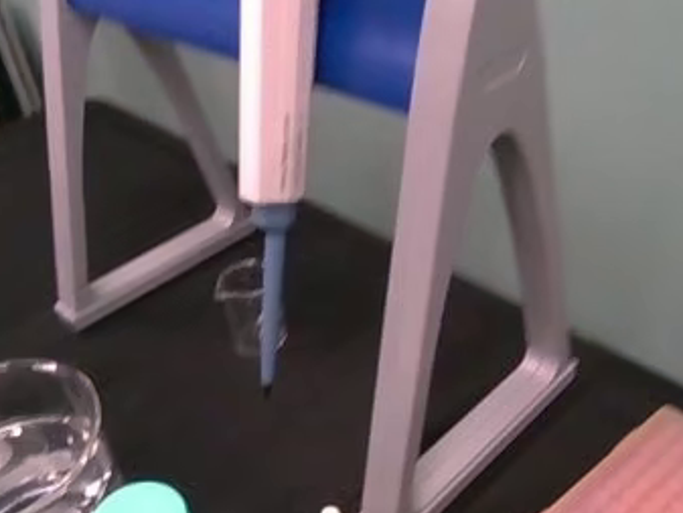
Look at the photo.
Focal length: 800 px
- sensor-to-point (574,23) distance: 0.724 m
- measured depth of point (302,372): 0.498 m
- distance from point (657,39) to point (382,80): 0.444 m
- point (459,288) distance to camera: 0.553 m
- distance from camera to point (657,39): 0.672 m
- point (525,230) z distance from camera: 0.381 m
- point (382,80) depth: 0.319 m
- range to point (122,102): 1.527 m
